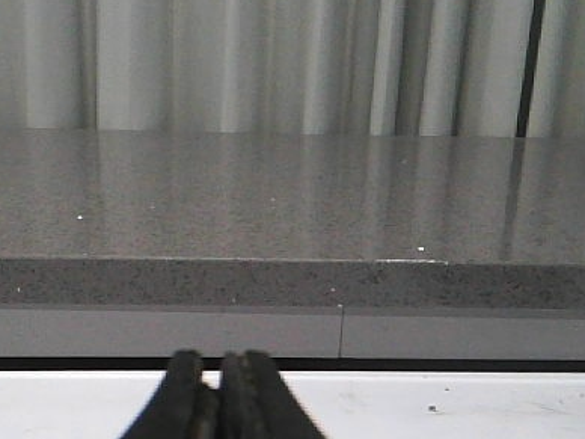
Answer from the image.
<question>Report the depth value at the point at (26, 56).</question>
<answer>1.099m</answer>
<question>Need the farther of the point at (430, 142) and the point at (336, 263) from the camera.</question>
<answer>the point at (430, 142)</answer>
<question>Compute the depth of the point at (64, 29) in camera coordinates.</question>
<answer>1.110m</answer>
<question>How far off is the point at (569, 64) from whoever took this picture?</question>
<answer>1.229m</answer>
